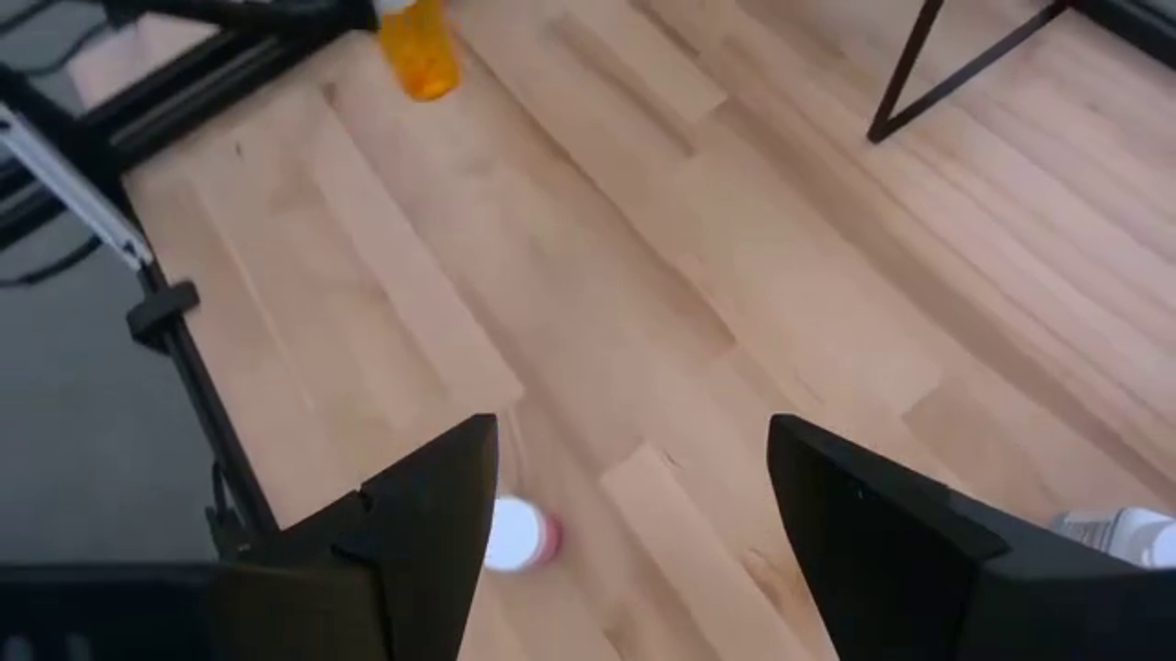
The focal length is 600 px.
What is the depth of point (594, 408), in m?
0.414
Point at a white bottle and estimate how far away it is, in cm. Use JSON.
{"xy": [1129, 533], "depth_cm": 28.9}
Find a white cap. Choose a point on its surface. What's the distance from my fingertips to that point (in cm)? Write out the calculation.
Where the fingertips would meet: at (642, 436), depth: about 10.9 cm
White cap: at (517, 526), depth: about 31.8 cm
Ahead = object depth - fingertip depth = 31.8 - 10.9 = 20.9 cm
Right of the fingertips: about -4.6 cm
Down from the fingertips: about 8.4 cm
Straight-line distance = sqrt(ahead^2 + right^2 + down^2) = sqrt(20.9^2 + (-4.6)^2 + 8.4^2) = 23.0 cm
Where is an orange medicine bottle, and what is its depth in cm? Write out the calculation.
Location: (414, 30)
Edges: (386, 55), (450, 38)
Size in the image = sqrt((450 - 386)^2 + (55 - 38)^2) = 66 px
Real size: about 6.3 cm
Depth = focal length * real size / size in the image = 600 * 6.3 / 66 = 57.3 cm
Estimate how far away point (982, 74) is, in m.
0.464
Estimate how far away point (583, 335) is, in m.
0.434
